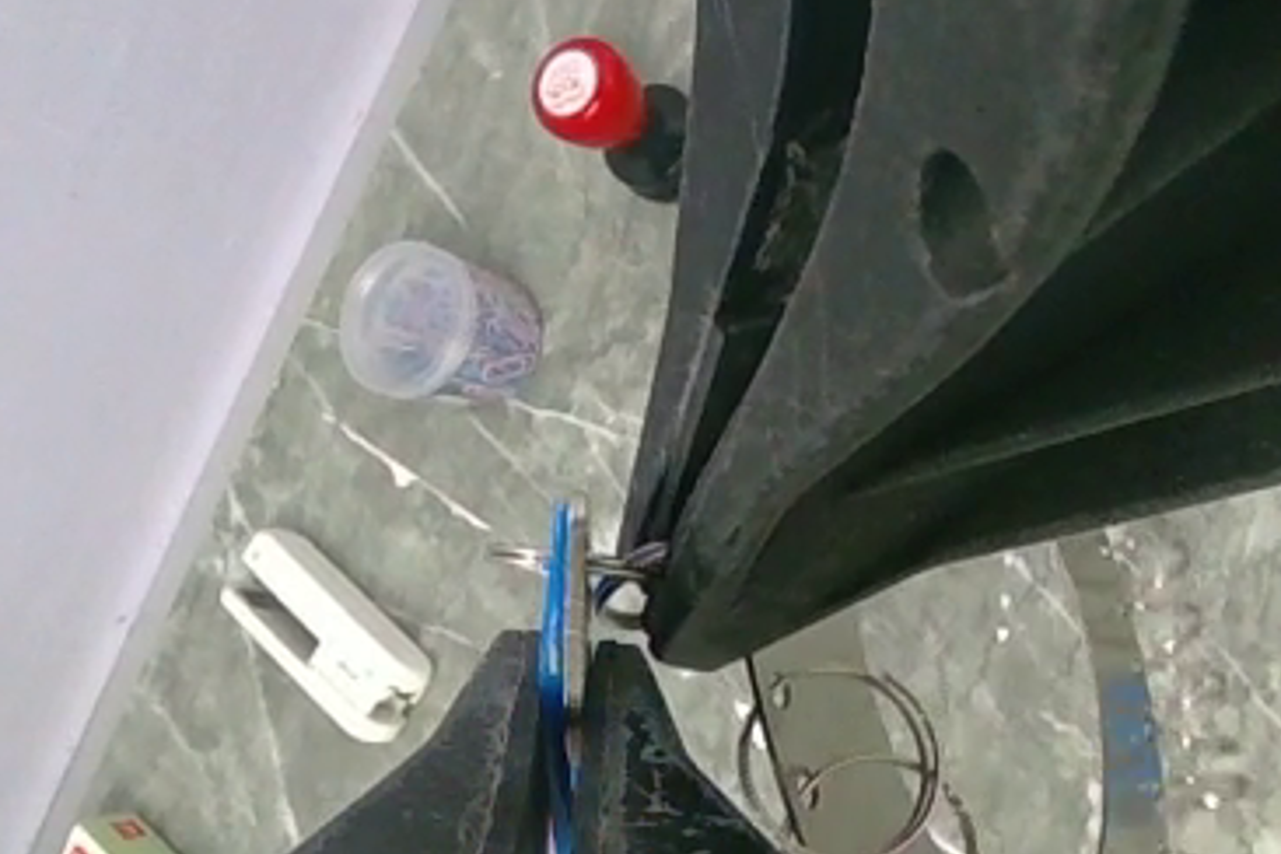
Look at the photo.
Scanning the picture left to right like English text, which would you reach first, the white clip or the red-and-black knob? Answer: the white clip
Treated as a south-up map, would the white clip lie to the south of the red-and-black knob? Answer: no
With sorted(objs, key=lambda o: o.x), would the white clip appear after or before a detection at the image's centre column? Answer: before
